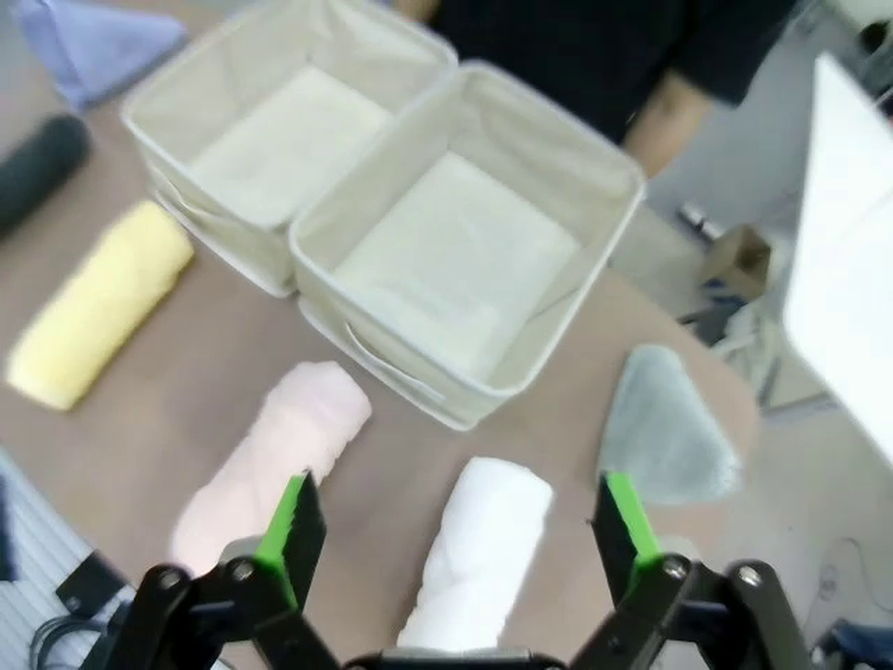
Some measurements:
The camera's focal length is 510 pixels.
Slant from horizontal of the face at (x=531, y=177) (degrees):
87 degrees
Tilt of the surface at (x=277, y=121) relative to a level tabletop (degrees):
2 degrees
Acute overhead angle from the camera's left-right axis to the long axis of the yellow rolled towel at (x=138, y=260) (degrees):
55 degrees
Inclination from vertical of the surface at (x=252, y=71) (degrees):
3 degrees
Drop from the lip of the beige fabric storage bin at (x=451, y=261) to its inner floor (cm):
13.9 centimeters
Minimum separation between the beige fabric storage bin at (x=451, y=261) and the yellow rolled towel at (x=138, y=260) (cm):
11.7 centimeters
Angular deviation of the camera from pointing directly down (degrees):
22 degrees
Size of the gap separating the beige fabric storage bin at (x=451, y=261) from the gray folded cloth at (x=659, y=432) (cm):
11.0 centimeters
